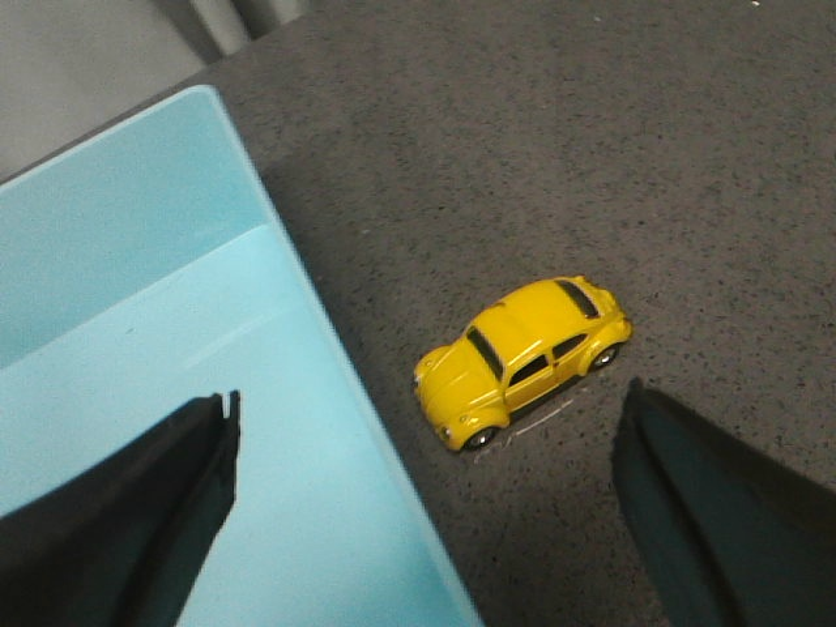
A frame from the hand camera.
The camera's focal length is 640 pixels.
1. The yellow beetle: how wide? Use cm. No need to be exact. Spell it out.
Five centimetres.
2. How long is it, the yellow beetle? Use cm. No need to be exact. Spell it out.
Ten centimetres.
